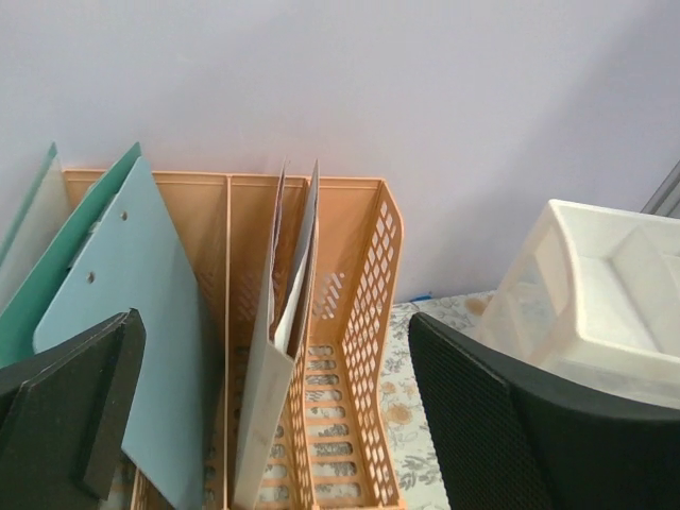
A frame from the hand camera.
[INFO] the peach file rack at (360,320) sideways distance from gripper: Right: 9.7 cm.
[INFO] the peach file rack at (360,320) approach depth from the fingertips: 21.4 cm.
